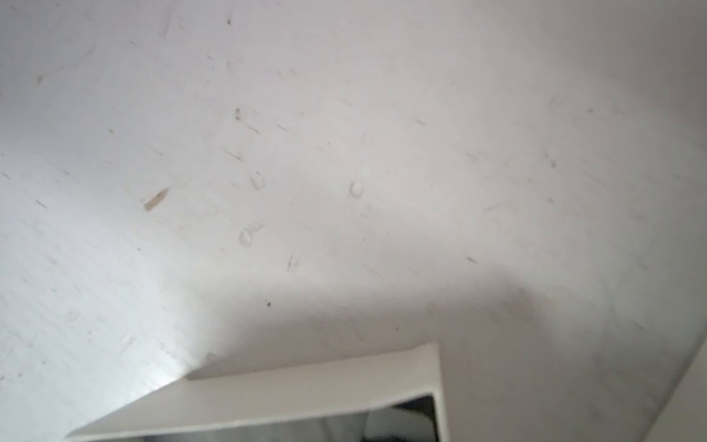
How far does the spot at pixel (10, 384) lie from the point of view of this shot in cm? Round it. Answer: 12 centimetres.
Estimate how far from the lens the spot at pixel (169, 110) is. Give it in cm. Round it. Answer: 12 centimetres.
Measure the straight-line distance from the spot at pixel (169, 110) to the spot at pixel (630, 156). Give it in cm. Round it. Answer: 12 centimetres.
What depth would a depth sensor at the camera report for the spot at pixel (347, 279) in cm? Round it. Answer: 11 centimetres.
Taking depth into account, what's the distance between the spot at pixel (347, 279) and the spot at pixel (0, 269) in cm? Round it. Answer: 10 centimetres.
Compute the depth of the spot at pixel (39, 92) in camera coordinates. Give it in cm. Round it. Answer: 13 centimetres.
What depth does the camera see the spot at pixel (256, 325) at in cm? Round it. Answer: 11 centimetres.
